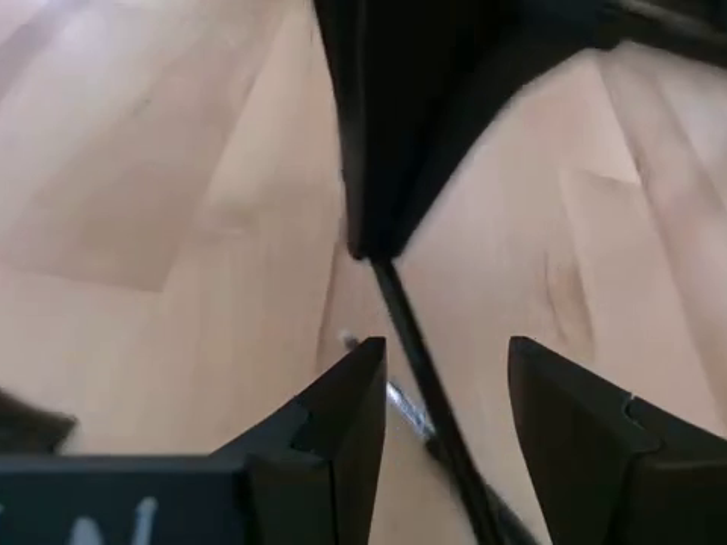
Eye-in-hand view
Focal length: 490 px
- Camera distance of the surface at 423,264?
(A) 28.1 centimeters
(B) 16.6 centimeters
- B
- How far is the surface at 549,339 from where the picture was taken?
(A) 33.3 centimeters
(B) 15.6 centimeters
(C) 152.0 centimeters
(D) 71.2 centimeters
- B
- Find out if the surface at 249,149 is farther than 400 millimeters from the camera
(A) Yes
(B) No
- B
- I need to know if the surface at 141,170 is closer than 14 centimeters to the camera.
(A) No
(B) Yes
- A
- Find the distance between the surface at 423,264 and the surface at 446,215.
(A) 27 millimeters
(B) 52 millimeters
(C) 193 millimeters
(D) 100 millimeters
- A
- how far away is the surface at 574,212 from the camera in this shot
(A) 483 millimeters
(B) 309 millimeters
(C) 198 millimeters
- C
